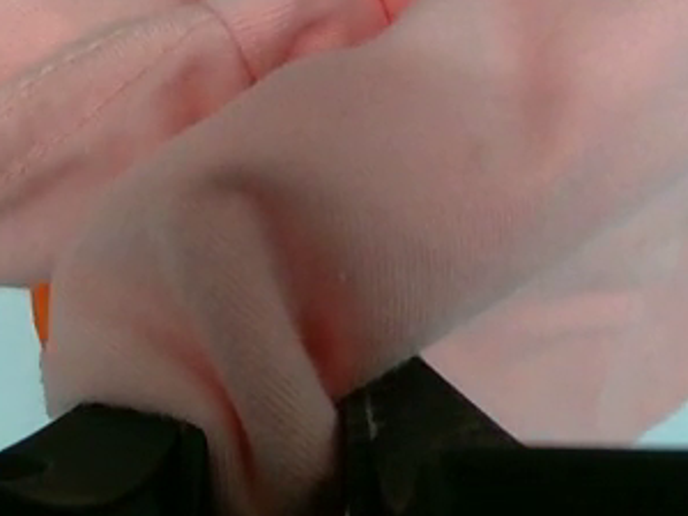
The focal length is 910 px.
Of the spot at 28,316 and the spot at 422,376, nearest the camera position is the spot at 422,376.
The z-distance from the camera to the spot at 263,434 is nine centimetres.
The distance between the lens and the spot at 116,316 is nine centimetres.
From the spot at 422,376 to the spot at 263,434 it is two centimetres.
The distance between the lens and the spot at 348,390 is ten centimetres.
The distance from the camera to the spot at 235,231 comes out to nine centimetres.
